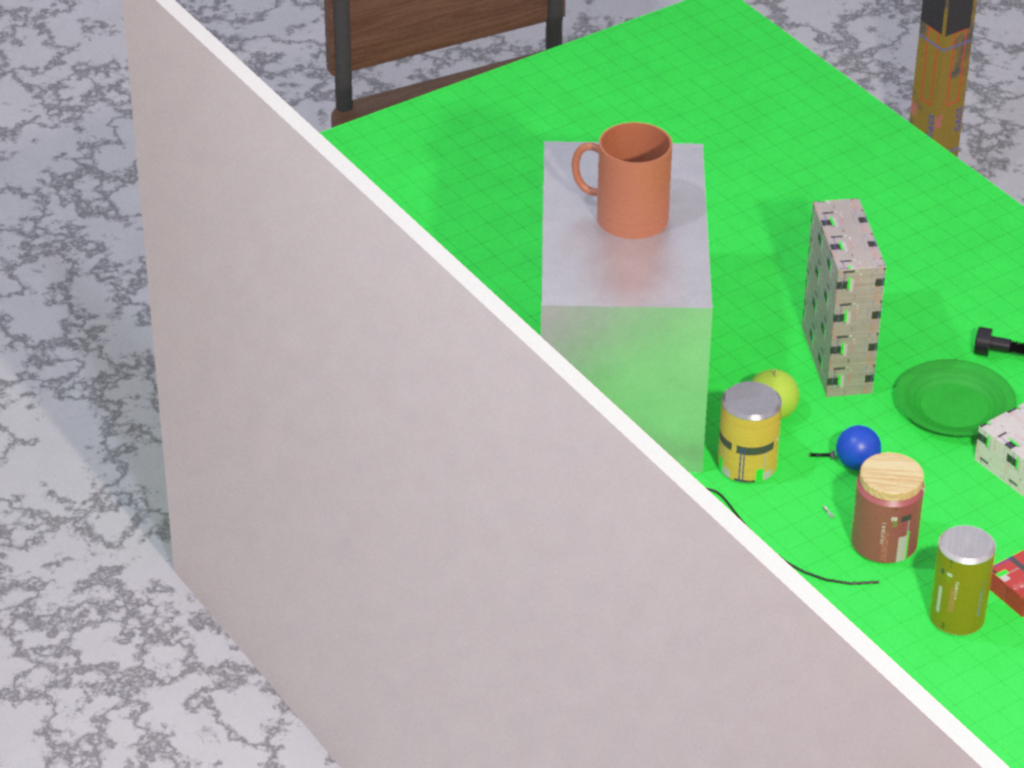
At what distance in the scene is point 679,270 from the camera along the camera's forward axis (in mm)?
3562

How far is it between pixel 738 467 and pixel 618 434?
499mm

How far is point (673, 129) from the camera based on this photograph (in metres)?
4.25

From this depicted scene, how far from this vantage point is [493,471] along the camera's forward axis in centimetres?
346.6

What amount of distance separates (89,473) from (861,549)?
165.3 cm

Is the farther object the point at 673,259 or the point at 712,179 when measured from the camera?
the point at 712,179

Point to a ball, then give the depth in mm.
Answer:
(857,446), 3635 mm

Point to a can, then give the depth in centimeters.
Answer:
(749, 432), 359.5 centimeters

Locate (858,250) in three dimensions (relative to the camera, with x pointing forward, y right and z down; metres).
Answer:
(3.685, 0.435, -0.168)

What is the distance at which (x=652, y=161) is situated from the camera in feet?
11.63

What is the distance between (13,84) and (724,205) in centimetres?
200.9

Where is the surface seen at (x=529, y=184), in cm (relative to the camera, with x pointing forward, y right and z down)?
(414.6, 2.5, -28.2)

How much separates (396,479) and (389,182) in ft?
1.94

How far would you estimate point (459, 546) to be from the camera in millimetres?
3627

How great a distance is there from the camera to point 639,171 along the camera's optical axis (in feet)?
11.64

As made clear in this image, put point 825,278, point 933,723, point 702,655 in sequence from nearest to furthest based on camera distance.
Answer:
point 933,723, point 702,655, point 825,278

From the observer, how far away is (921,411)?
3753 millimetres

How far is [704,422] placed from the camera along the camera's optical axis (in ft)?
11.87

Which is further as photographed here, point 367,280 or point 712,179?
point 712,179
